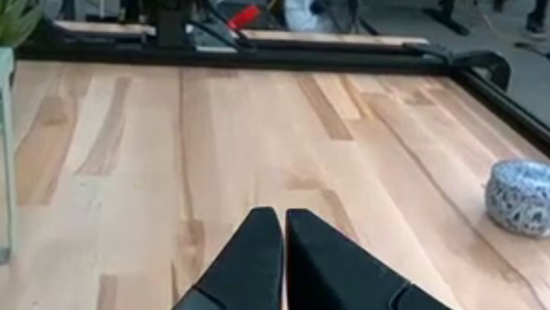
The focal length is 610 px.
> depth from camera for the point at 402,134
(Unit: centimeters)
about 62.4 centimeters
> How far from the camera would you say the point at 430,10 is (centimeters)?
about 489.1 centimeters
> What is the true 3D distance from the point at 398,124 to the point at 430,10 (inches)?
about 178.1 inches
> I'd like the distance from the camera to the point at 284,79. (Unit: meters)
about 0.742 meters
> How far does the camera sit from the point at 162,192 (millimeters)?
about 470 millimeters
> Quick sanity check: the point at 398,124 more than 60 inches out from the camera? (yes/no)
no
